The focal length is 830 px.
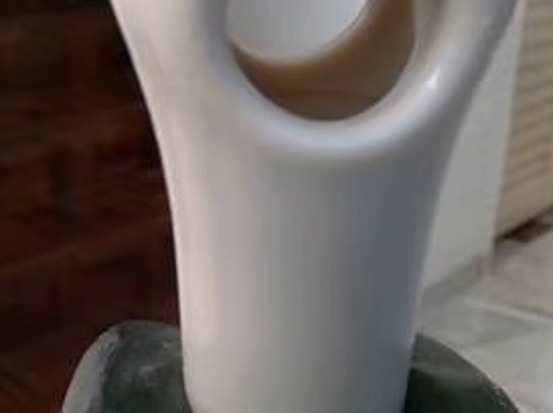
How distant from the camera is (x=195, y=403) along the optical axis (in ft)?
0.234

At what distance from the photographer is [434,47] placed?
0.065 metres

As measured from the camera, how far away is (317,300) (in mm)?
64

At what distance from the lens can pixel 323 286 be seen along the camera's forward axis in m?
0.063

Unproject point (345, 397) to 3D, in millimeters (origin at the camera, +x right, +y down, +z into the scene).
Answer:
(6, 16, 69)

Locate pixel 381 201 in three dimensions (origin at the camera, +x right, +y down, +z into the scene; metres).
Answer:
(0.008, 0.000, 0.063)

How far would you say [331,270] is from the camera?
0.063 m

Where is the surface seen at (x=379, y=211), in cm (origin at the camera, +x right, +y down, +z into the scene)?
(0.8, 0.0, 6.3)

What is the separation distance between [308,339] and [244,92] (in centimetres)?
2.0

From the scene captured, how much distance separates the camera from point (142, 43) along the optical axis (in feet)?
0.204

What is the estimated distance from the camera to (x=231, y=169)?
0.060 meters

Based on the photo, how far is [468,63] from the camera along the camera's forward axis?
65 millimetres

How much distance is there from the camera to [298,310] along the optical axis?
6.4 cm
